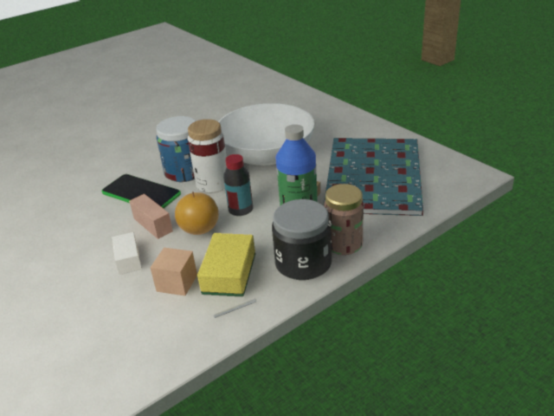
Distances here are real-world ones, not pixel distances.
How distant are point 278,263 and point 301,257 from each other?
0.050m

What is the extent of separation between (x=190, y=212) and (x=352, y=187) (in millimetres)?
265

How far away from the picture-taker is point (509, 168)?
2.469 metres

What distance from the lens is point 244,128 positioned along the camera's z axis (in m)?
1.239

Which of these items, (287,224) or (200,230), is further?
(200,230)

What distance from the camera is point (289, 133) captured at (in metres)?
0.921

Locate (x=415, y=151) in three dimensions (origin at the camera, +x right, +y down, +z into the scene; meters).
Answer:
(0.272, -0.111, 1.143)

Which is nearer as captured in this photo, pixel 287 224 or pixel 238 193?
pixel 287 224

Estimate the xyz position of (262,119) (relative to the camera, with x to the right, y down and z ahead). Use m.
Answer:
(-0.030, -0.189, 1.250)

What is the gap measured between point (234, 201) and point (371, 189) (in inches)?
9.73

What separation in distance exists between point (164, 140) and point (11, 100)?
65.9cm

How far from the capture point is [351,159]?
3.728ft

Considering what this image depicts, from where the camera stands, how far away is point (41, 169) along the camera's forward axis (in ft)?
3.974

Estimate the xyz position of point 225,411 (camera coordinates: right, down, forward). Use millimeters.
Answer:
(-140, 552, 1595)

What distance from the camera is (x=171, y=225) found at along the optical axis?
101.9cm

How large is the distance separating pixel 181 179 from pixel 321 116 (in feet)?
1.234

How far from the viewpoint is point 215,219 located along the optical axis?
0.971m

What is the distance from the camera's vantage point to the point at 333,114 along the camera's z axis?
1.320 m

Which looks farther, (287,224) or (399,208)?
(399,208)

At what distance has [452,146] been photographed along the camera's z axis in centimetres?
264.7

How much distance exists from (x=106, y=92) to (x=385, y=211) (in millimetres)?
863
